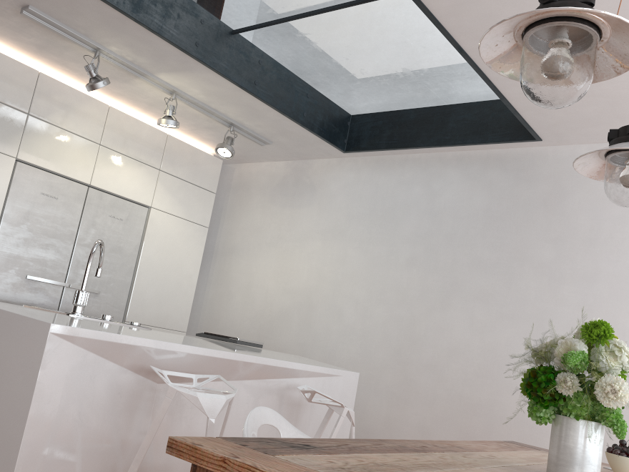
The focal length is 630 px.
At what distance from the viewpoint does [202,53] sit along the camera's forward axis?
3771 millimetres

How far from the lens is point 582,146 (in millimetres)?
3993

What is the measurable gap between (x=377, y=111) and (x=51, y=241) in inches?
100

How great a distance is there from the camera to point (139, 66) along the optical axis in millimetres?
4031

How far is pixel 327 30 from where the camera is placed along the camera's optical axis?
3.77m

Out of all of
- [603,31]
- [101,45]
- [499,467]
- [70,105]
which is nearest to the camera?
[603,31]

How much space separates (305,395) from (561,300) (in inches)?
67.1

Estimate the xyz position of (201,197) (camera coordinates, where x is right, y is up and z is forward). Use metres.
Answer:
(-0.96, 0.33, 5.41)

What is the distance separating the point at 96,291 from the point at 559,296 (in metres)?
3.17

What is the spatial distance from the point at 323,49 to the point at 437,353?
2105mm

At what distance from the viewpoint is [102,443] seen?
2585 mm

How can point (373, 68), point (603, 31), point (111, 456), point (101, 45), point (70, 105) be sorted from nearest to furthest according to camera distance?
point (603, 31)
point (111, 456)
point (101, 45)
point (373, 68)
point (70, 105)

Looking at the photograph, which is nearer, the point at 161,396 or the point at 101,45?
the point at 161,396

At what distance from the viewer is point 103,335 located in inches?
98.4

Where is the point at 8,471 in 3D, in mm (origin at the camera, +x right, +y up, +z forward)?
(-1092, -842, 2234)

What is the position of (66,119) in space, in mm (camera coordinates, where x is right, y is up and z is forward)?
(-1736, 811, 4402)

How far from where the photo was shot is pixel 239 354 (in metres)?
3.11

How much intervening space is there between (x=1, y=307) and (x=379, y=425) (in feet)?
8.88

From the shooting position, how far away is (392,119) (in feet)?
15.6

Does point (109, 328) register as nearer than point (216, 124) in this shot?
Yes

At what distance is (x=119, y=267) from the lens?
4.80m

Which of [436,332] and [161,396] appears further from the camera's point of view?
[436,332]

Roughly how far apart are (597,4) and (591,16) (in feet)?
4.38
